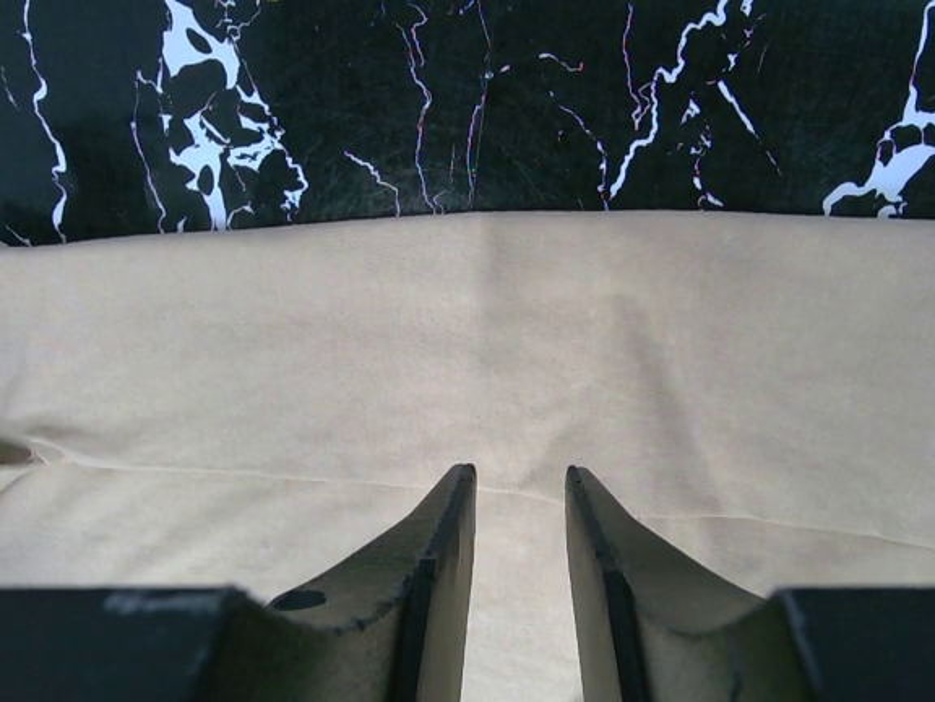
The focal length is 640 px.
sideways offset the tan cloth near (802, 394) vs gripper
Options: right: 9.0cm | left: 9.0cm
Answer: right: 9.0cm
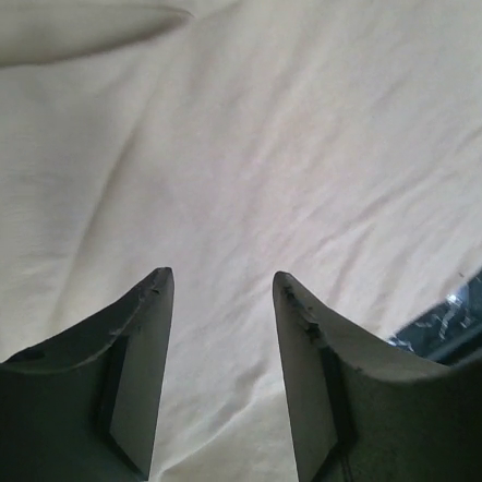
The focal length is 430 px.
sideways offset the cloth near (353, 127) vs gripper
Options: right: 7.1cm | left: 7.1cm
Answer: right: 7.1cm
